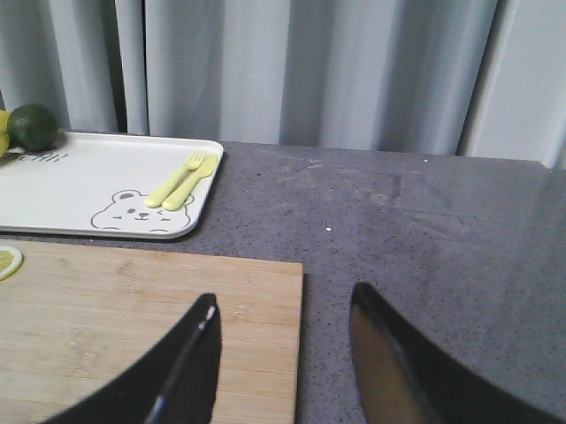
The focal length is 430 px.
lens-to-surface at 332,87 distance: 70.9 centimeters
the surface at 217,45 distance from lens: 70.6 centimeters
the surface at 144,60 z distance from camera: 69.3 centimeters
